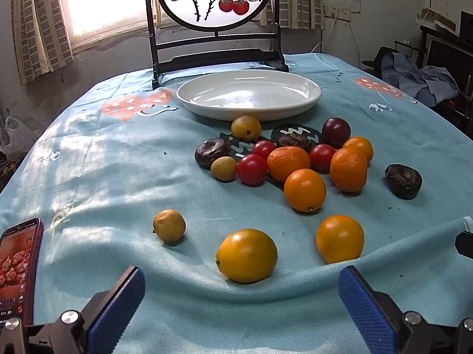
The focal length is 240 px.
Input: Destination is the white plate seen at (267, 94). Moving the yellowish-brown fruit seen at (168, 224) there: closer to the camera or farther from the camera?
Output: Farther.
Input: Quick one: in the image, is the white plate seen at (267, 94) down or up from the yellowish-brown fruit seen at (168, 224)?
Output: Up.
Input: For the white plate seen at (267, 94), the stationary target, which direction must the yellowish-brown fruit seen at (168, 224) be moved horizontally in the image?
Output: Right.
